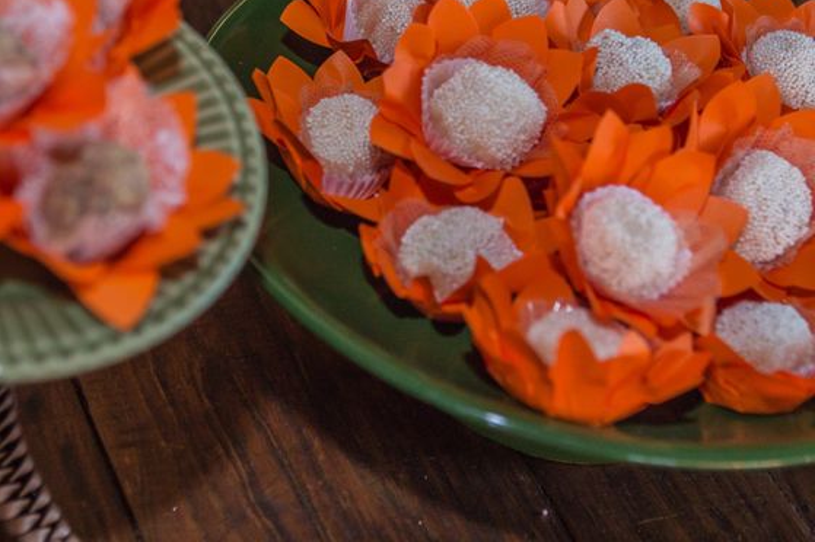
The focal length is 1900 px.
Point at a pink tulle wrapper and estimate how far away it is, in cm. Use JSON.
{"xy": [129, 133], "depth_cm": 49.0}
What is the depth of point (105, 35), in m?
0.502
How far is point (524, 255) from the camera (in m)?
0.589
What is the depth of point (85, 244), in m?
0.477
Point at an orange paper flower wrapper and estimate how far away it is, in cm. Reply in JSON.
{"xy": [162, 207], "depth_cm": 48.7}
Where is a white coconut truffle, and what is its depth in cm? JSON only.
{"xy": [454, 248], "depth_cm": 58.8}
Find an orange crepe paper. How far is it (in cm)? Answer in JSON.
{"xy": [573, 357], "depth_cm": 54.2}
